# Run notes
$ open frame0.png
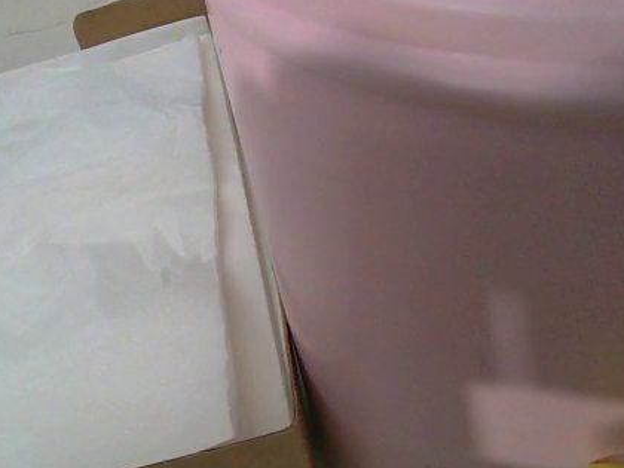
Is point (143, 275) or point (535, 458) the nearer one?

Point (535, 458), I think.

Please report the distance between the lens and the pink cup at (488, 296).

2.6 inches, roughly.

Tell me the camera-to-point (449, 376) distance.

Approximately 3.2 inches.

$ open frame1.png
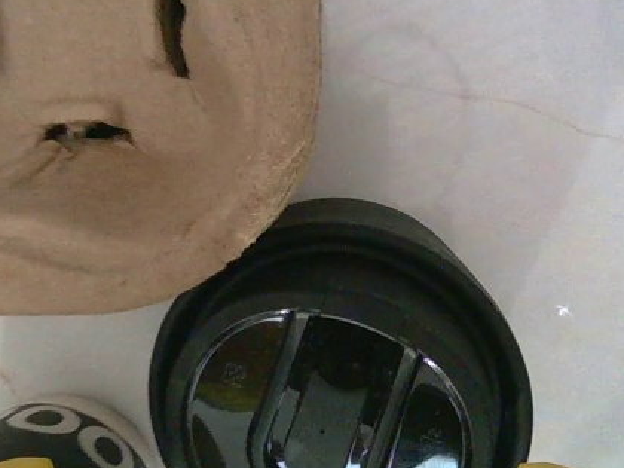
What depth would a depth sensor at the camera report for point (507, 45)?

It's roughly 6.4 inches from the lens.

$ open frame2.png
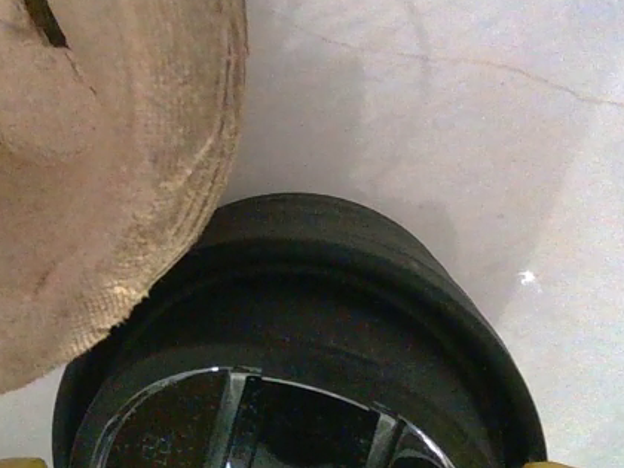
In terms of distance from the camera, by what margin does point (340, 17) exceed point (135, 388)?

Close to 1.9 inches.

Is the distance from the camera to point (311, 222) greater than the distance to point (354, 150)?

No

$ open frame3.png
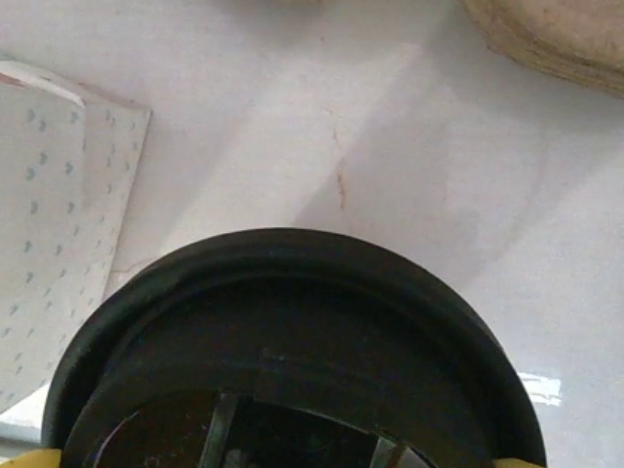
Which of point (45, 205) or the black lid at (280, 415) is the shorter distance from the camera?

The black lid at (280, 415).

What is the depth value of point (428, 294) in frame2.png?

Estimated at 3.7 inches.

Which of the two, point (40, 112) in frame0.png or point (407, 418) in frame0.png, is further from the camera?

point (40, 112) in frame0.png

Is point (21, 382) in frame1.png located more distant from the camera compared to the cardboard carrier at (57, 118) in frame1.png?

Yes

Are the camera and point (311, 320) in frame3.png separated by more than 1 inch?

Yes

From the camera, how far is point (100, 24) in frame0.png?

10.0 inches, roughly.

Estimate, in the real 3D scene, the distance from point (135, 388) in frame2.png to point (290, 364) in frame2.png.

My estimate is 0.9 inches.

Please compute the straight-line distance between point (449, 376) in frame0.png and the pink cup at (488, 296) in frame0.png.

The distance is about 0.8 inches.

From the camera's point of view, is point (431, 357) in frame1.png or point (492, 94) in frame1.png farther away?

Point (492, 94) in frame1.png is farther.

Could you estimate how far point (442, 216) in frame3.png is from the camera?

Roughly 8.4 inches.

